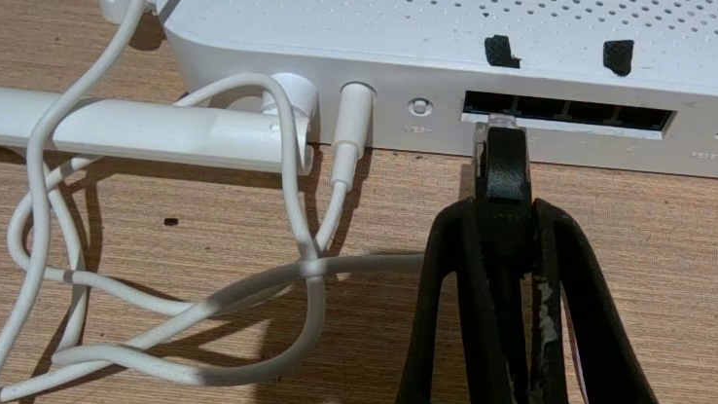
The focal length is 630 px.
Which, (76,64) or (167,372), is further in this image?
(76,64)

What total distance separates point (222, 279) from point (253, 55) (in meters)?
0.055

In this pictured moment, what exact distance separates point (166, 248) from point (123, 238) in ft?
0.038

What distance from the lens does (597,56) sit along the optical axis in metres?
0.155

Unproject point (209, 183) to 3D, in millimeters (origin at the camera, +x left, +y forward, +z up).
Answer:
(39, 179, 5)

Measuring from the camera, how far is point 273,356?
0.149 meters

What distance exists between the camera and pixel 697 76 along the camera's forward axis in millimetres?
151

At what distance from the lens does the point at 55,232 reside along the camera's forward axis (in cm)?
17.2

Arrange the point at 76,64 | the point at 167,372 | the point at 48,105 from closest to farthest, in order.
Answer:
the point at 167,372 < the point at 48,105 < the point at 76,64

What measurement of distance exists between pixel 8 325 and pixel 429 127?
0.107 m

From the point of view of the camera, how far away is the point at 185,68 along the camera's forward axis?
0.174 meters

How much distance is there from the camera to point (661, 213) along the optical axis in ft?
0.556

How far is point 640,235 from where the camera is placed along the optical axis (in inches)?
6.54

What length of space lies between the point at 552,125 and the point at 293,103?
0.224ft

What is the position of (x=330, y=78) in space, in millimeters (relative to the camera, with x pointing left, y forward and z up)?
(6, 163, 31)

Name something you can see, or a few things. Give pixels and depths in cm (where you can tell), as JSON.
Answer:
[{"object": "ethernet cable", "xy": [502, 168]}, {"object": "router", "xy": [545, 8], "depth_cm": 16.4}]

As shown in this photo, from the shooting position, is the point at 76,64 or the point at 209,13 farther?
the point at 76,64

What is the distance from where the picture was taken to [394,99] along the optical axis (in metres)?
0.166
